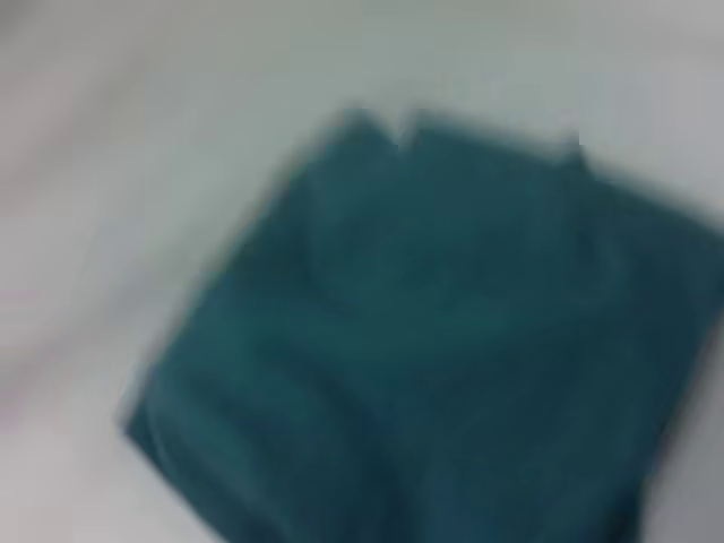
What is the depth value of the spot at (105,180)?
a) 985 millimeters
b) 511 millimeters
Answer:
b)
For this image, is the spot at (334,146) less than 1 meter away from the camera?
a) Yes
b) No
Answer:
a)
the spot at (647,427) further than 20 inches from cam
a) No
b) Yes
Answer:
a)
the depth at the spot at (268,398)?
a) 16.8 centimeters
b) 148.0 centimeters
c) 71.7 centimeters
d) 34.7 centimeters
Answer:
d)
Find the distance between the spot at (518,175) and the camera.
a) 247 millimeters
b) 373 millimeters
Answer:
b)
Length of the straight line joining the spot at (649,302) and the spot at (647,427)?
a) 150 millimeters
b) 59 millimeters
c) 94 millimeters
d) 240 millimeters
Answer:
b)
